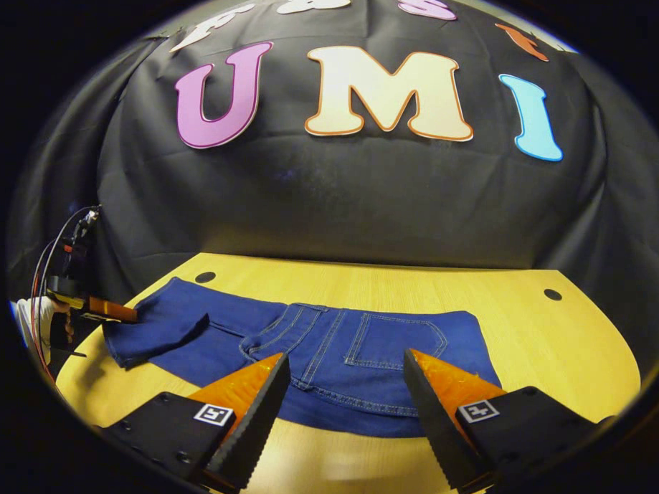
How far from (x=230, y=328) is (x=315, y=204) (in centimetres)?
35.4

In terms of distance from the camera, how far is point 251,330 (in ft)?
1.062

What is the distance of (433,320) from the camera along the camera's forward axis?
1.052ft

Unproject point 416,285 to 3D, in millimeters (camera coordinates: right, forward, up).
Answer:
(198, 486, -98)

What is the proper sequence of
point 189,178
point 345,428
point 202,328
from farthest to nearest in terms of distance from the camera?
point 189,178
point 202,328
point 345,428

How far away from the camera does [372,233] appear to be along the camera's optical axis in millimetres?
539

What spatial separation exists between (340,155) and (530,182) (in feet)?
1.588

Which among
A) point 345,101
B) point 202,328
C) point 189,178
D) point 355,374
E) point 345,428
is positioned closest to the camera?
point 345,428

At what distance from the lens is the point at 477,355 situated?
8.90 inches

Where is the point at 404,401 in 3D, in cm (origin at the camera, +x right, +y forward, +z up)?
(7.6, 18.2, -18.7)

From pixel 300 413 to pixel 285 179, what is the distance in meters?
0.502

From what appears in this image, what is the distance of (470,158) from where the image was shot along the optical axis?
16.20 inches

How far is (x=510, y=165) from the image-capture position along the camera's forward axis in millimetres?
388

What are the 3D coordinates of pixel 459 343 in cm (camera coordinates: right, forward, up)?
(17.9, 25.6, -15.4)

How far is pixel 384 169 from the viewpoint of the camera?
462mm

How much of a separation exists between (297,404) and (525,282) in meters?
0.603

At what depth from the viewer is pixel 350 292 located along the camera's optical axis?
0.472m

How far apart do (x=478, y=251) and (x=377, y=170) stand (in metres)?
0.349

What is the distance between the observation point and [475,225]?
47.5cm

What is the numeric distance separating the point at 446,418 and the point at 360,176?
0.492 m

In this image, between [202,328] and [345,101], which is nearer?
[202,328]

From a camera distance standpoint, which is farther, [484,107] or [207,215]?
[207,215]
